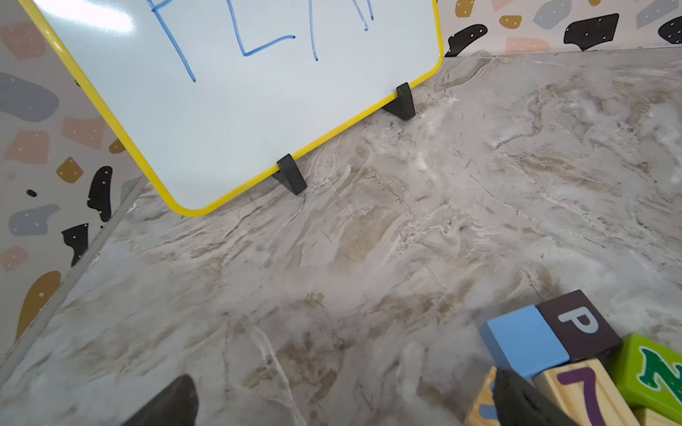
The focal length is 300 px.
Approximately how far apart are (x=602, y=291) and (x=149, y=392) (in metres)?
0.28

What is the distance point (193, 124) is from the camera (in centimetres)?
21.5

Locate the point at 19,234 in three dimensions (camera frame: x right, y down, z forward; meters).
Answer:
(-0.273, 0.017, 0.259)

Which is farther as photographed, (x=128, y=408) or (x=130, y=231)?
(x=130, y=231)

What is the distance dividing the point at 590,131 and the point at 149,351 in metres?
0.38

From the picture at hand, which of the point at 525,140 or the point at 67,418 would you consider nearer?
the point at 67,418

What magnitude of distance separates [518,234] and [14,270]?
0.40m

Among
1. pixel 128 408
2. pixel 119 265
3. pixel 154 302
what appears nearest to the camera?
pixel 128 408

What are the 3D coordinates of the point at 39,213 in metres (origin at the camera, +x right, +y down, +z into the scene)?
(-0.269, 0.000, 0.272)

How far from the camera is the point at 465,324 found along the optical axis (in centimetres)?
17.5

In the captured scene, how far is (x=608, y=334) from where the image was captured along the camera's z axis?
151 millimetres

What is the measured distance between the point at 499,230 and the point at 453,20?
299mm

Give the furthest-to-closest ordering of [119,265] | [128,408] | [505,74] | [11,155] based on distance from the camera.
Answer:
[505,74] > [11,155] > [119,265] > [128,408]

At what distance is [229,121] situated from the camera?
0.23 m

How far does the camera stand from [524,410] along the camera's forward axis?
7.6 cm

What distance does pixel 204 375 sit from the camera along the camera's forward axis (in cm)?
17.6

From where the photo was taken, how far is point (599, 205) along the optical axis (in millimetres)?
214

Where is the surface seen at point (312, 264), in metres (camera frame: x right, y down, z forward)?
(-0.020, 0.035, 0.213)

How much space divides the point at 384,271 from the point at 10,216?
12.24 inches

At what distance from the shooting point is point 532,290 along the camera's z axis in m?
0.18

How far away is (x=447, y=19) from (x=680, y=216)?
12.34 inches

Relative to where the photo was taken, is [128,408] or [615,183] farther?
[615,183]

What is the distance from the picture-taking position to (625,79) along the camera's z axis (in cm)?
30.5
